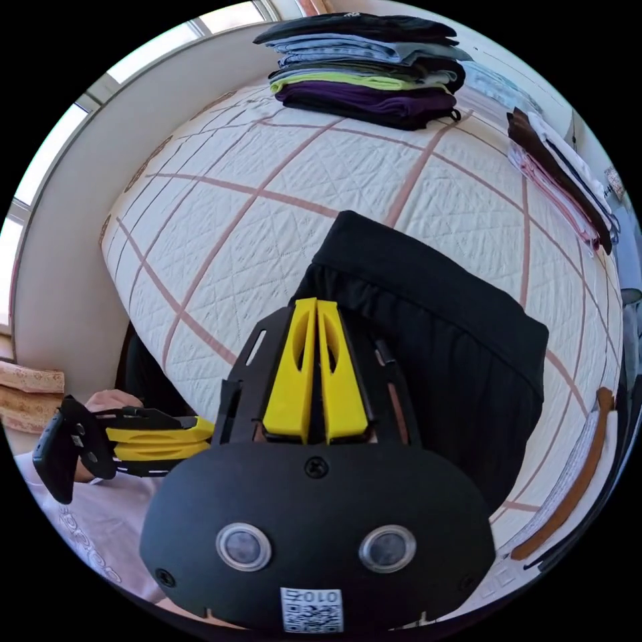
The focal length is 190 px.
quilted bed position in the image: <267, 200>
